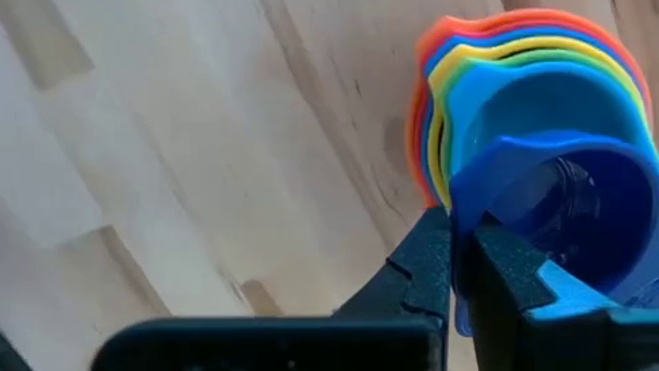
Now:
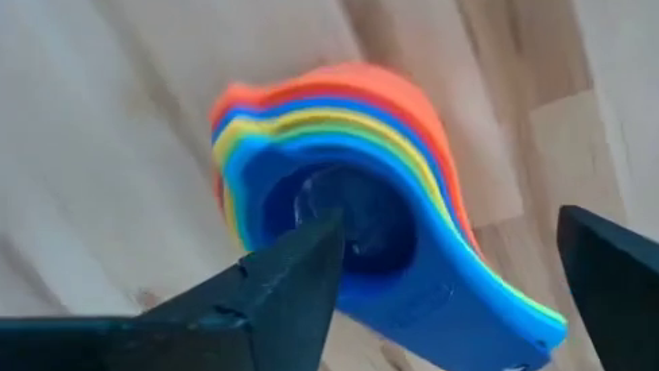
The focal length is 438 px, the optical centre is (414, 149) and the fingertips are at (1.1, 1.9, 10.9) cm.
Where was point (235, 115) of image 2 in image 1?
[455, 44]
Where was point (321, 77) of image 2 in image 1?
[531, 11]
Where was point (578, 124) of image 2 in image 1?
out of view
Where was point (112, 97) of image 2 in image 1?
[248, 69]
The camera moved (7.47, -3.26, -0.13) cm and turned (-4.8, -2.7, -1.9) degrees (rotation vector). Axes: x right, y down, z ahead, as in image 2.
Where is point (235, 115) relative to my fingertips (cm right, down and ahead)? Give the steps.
Match in image 1: (455, 44)
Lens distortion: small
With the camera's turn undone = (455, 44) rotated by (4.8, 2.7, 1.9) degrees = (481, 5)
Shift in x = 481 - 235 = 246 px
Pixels from centre = 481 - 414 = 67 px
Depth = (focal length * move right - pixels from centre * move ahead) / shift = (438 * 7.47 - 67 * (-0.13)) / 246 = (3271.86 - (-8.71)) / 246 = 3280.57 / 246 = 13.3 cm
Right of the camera = (x - centre x) * depth / focal length = (235 - 414) * 13.3 / 438 = -5.4 cm
Down from the camera = (y - centre y) * depth / focal length = (115 - 149) * 13.3 / 438 = -1.0 cm
From the fingertips = (right, down, depth) - fingertips = (-5.4, -1.0, 13.3) - (1.1, 1.9, 10.9) = (-6.5, -2.9, 2.4) cm
Would the fingertips close on that exact spot? no
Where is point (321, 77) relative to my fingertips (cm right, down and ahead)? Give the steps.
Match in image 1: (531, 11)
Lens distortion: small
With the camera's turn undone = (531, 11) rotated by (4.8, 2.7, 1.9) degrees = (563, -28)
Shift in x = 563 - 321 = 242 px
Pixels from centre = 563 - 414 = 149 px
Depth = (focal length * move right - pixels from centre * move ahead) / shift = (438 * 7.47 - 149 * (-0.13)) / 242 = (3271.86 - (-19.37)) / 242 = 3291.23 / 242 = 13.6 cm
Right of the camera = (x - centre x) * depth / focal length = (321 - 414) * 13.6 / 438 = -2.9 cm
Down from the camera = (y - centre y) * depth / focal length = (77 - 149) * 13.6 / 438 = -2.2 cm
From the fingertips = (right, down, depth) - fingertips = (-2.9, -2.2, 13.6) - (1.1, 1.9, 10.9) = (-4.0, -4.1, 2.7) cm
Would the fingertips close on that exact spot? no
